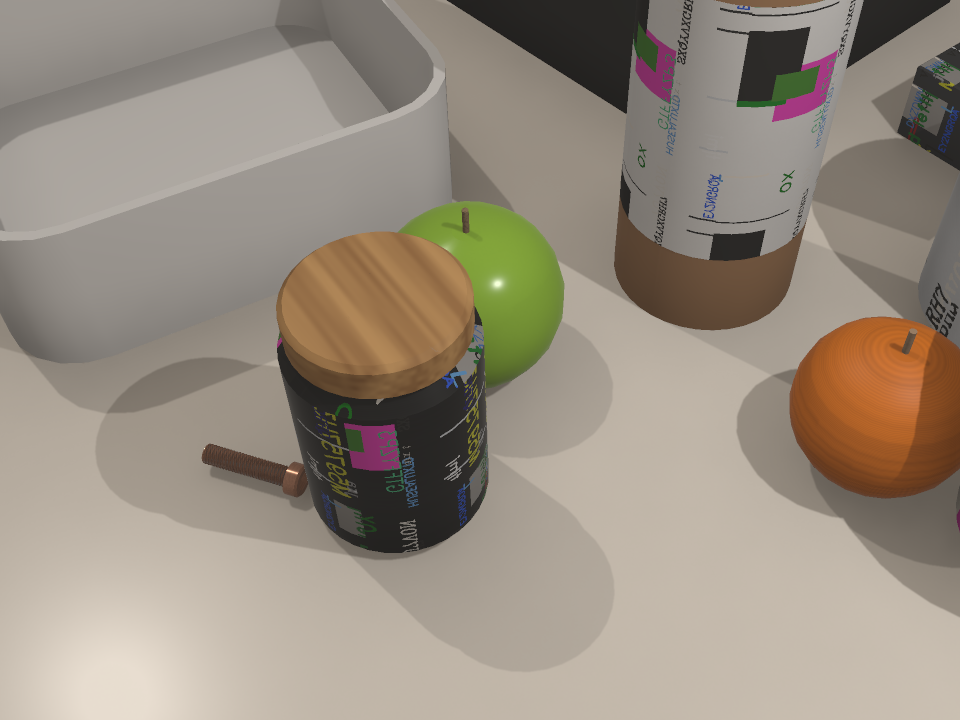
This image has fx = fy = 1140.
Query: How long is the jar seen at (386, 388) in reality? In centimeters, please.
Result: 11.2
Query: Determine the physical width of the jar seen at (386, 388). In centimeters, please.
Result: 6.2
Query: i need the depth for the jar seen at (386, 388)
In centimeters, please.
Result: 33.2
Query: If you stretched a string from the jar seen at (386, 388) straight to the bolt seen at (258, 468), how long would it be? In centimeters, please.
Result: 10.5
